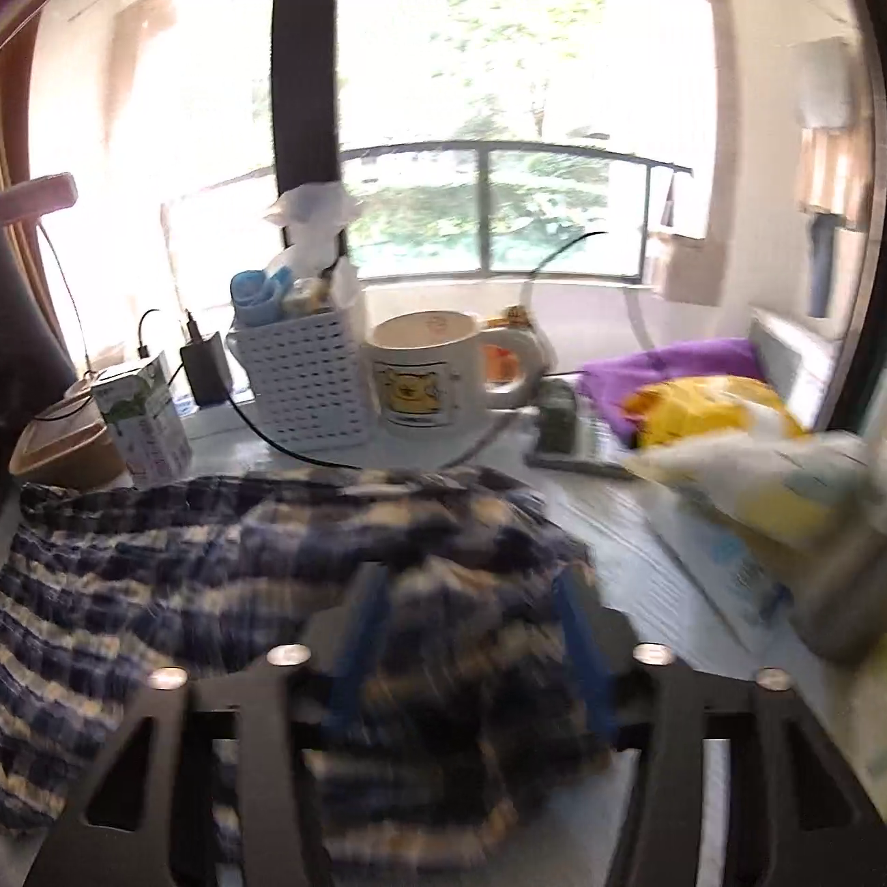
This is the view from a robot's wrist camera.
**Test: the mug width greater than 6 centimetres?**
Yes

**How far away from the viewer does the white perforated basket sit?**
29.0 centimetres

